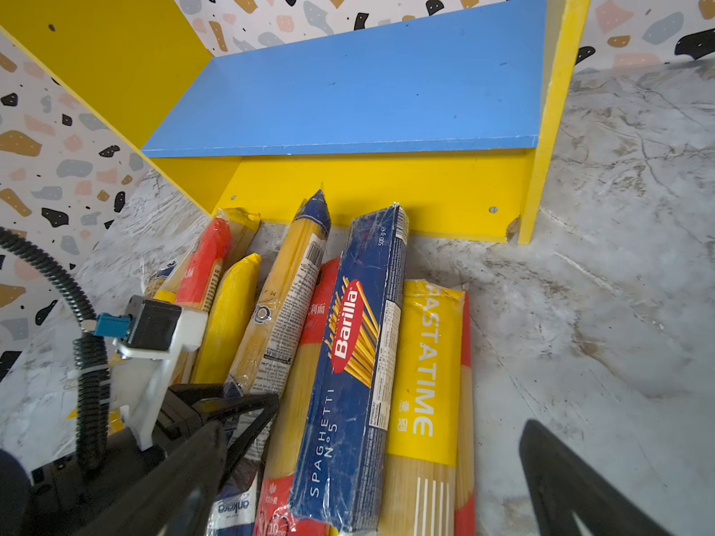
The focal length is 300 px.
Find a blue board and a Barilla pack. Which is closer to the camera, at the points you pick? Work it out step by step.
Blue board: at (431, 82), depth ≈ 29.3 cm
Barilla pack: at (336, 494), depth ≈ 20.8 cm
Comparison: 20.8 < 29.3
Closer to the camera: Barilla pack
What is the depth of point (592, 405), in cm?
25.9
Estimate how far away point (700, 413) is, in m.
0.237
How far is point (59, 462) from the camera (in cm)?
18.4
